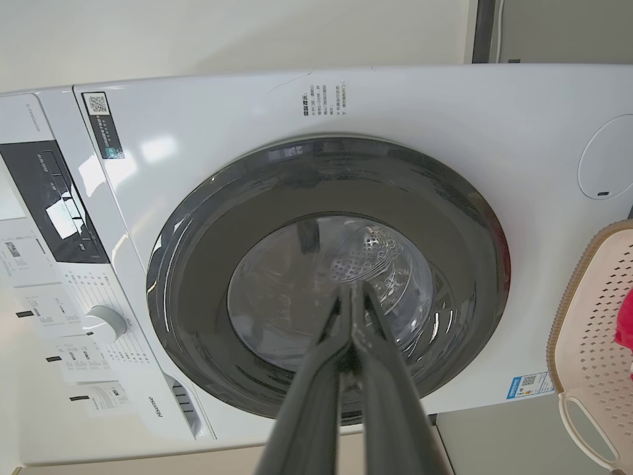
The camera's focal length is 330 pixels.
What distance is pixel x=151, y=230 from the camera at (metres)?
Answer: Close to 0.420 metres.
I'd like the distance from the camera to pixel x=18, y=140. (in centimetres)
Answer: Its depth is about 37.1 centimetres.
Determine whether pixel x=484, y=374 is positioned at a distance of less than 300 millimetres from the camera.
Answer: No.
